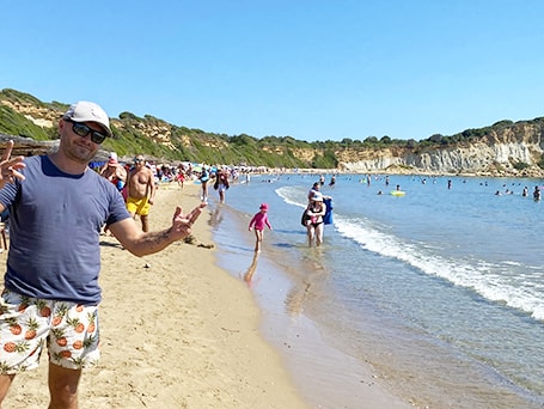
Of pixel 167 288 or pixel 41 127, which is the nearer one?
pixel 167 288

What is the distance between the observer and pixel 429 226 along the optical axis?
2362 cm

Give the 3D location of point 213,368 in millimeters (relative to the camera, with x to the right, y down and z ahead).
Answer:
(-578, 1609, 5225)

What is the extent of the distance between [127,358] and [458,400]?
10.6ft

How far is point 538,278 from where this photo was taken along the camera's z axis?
1252 cm

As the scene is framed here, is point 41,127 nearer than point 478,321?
No

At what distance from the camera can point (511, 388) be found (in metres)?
5.89

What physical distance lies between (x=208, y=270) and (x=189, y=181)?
45.7 metres

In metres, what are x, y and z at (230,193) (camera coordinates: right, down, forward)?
(-3.57, -0.92, 45.30)

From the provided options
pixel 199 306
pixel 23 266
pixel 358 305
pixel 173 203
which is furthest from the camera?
pixel 173 203

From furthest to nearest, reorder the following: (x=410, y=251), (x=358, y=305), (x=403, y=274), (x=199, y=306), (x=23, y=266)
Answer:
(x=410, y=251), (x=403, y=274), (x=358, y=305), (x=199, y=306), (x=23, y=266)

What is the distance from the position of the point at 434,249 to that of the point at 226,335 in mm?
11153

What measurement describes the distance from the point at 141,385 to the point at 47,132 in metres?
59.6

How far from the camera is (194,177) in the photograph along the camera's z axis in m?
59.7

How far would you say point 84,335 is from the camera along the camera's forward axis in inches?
91.5

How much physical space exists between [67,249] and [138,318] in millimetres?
4078

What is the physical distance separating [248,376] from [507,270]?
31.8 ft

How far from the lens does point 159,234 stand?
2583mm

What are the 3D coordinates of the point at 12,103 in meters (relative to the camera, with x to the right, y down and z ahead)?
(-34.13, -13.32, 68.58)

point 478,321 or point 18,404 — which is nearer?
point 18,404

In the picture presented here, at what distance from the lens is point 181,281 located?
8.79 meters

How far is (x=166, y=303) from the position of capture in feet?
23.6

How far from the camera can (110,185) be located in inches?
101
